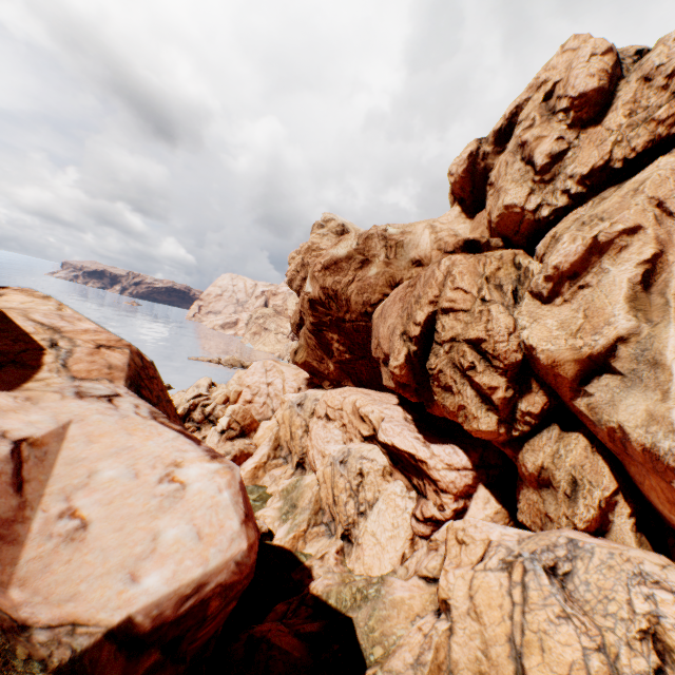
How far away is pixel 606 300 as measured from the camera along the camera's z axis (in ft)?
36.6

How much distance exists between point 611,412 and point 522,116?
17732 millimetres

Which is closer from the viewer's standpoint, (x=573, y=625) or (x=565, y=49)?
(x=573, y=625)

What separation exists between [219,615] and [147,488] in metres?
3.45

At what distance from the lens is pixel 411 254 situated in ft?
82.6

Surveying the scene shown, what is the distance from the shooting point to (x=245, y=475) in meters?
32.2

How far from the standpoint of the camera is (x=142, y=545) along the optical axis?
282 inches

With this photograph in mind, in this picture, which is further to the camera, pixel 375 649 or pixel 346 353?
pixel 346 353

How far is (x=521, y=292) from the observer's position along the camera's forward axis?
1519 centimetres

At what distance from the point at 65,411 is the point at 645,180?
66.6ft

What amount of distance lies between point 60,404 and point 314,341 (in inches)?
939

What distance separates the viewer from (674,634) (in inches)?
326

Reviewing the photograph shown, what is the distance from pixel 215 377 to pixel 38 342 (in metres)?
62.7

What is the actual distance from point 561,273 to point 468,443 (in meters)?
10.9

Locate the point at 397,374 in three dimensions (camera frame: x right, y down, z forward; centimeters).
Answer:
(310, 194, 1753)

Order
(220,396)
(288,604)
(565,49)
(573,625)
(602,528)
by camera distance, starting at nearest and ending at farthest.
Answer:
(573,625) < (602,528) < (288,604) < (565,49) < (220,396)

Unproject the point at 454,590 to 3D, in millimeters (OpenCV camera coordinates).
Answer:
(4074, 8829, 11797)

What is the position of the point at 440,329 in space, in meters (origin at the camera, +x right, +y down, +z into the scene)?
(4.97, -0.38, 16.31)

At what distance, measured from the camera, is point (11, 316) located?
37.8 ft

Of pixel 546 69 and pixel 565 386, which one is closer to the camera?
pixel 565 386

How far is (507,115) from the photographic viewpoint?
2134 centimetres

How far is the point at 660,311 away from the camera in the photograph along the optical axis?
1017cm

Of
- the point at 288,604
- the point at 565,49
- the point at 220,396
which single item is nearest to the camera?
the point at 288,604
